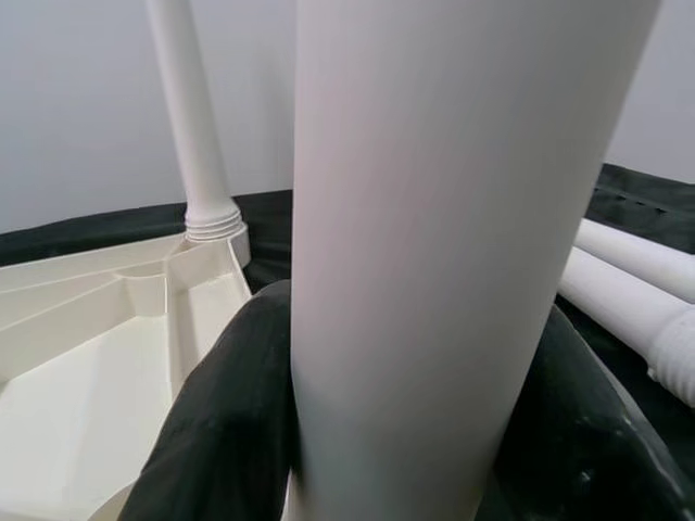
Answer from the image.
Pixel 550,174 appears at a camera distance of 52 mm.
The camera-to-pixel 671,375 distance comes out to 232 mm.
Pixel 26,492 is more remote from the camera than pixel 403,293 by 160 mm.
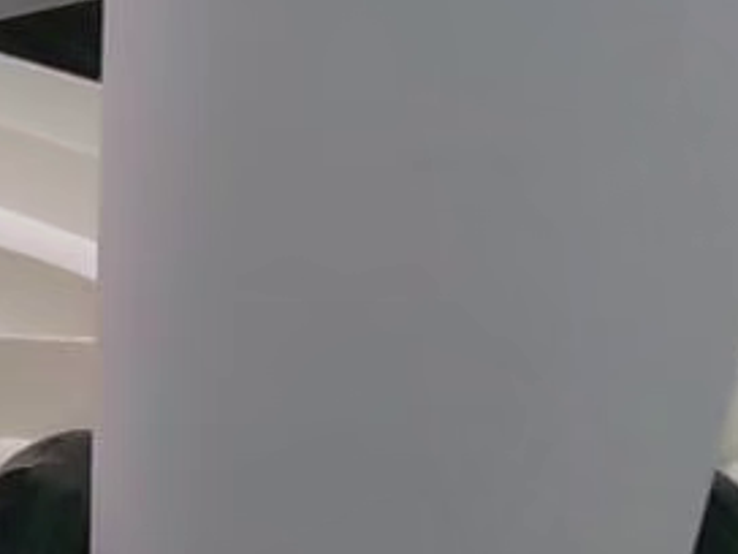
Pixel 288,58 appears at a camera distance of 54 mm.
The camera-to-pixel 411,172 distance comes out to 54 mm.
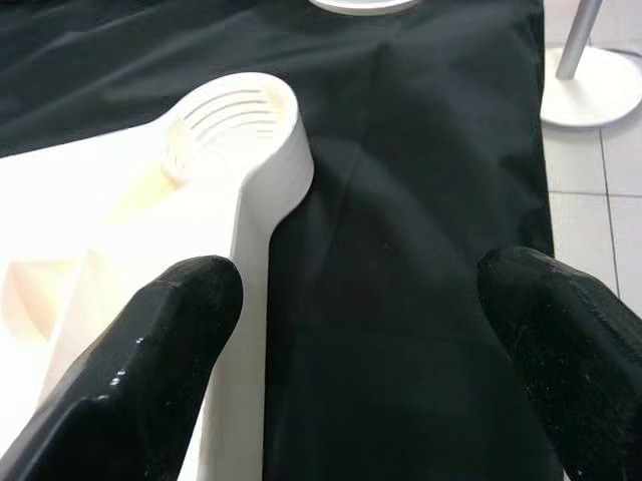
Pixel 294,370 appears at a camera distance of 153 mm.
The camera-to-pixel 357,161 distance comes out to 200 mm.
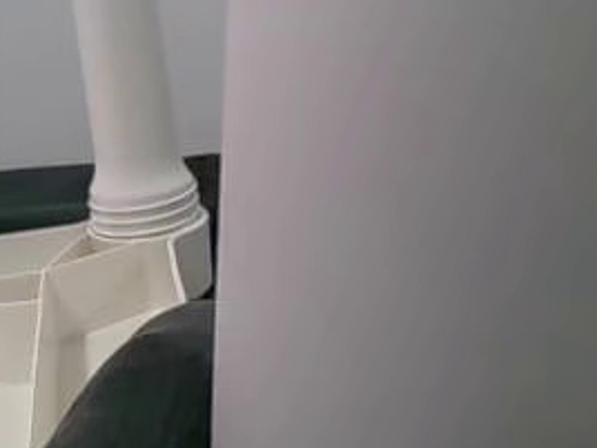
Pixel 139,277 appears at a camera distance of 412 mm.
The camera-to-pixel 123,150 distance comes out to 408 mm.
